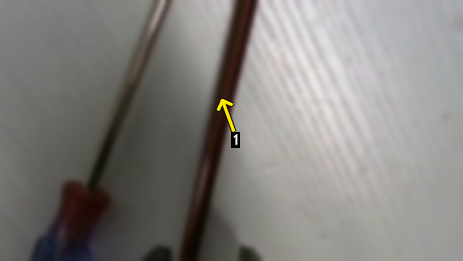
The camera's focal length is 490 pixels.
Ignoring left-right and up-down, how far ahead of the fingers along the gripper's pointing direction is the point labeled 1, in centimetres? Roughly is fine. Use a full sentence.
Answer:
The remaining forward travel before the fingers are even with the point labeled 1 is 4 centimeters.
